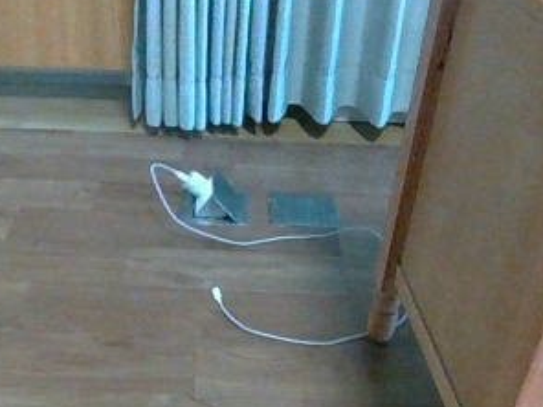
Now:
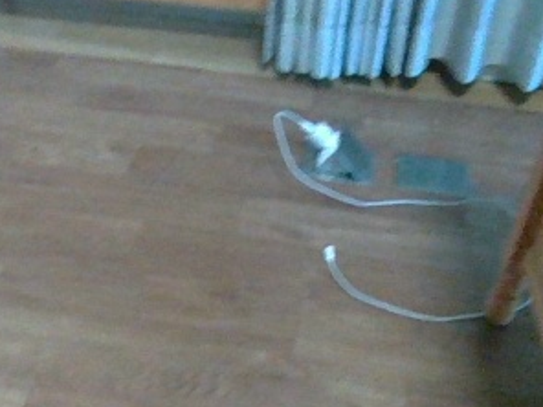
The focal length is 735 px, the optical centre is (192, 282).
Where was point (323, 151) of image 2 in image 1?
[200, 197]
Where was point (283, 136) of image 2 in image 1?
[159, 187]
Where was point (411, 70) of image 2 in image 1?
[272, 116]
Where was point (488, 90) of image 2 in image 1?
[344, 129]
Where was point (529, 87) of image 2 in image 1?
[379, 123]
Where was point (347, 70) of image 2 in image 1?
[213, 121]
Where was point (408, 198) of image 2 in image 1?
[283, 235]
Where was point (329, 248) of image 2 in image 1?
[216, 288]
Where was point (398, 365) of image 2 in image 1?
[295, 391]
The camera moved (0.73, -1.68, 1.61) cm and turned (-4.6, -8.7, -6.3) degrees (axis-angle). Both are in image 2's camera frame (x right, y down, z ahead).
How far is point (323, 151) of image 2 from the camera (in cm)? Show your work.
Same point in image 1: (200, 197)
Lens distortion: small
Corrected for the turn = (200, 197) rotated by (4.6, 8.7, 6.3) degrees = (326, 143)
Shift in y = 143 − 151 = -8 px, too small to triangulate
Depth ≈ 127.5 cm
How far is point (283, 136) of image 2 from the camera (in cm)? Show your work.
Same point in image 1: (159, 187)
Lens distortion: small
Corrected for the turn = (159, 187) rotated by (4.6, 8.7, 6.3) degrees = (285, 129)
Shift in y = 129 − 136 = -7 px, too small to triangulate
Depth ≈ 134.2 cm
